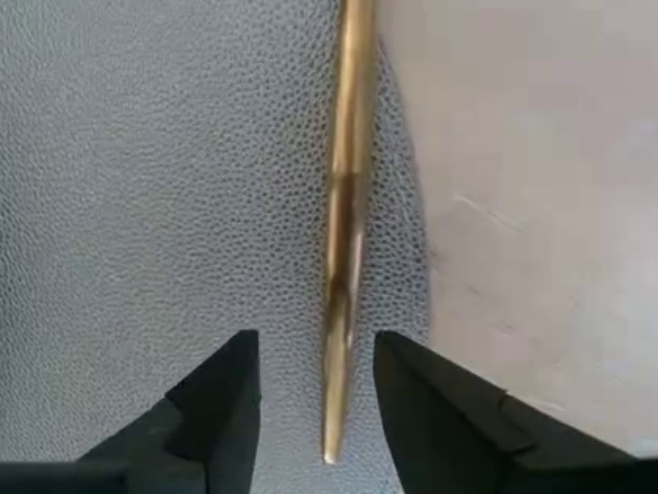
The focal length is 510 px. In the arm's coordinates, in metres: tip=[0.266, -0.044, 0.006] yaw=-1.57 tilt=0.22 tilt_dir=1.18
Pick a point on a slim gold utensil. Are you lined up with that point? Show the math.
Slim gold utensil: pixel (343, 220)
Spot straight below the gripper: (331, 329)
Offset right in the picture ≈ 0.002 m
Offset up in the picture ≈ 0.027 m
Picture right, in the arm's axes = (cos(yaw), sin(yaw)) = (cos(-1.57), sin(-1.57)) = (0.001, -1.000)
Picture up, in the arm's axes = (-sin(yaw), cos(yaw)) = (1.000, 0.001)
Move = offset right × picture right + offset up × picture up = 0.002 × (0.001, -1.000) + 0.027 × (1.000, 0.001) = (0.027, -0.002) m
Target = tip + move = (0.266, -0.044) + (0.027, -0.002) = (0.293, -0.046) m
Length of the move = √(0.027² + (-0.002)²) = 0.027 m
Lined up (within 0.02 m)? 0.027 ≥ 0.02, so no
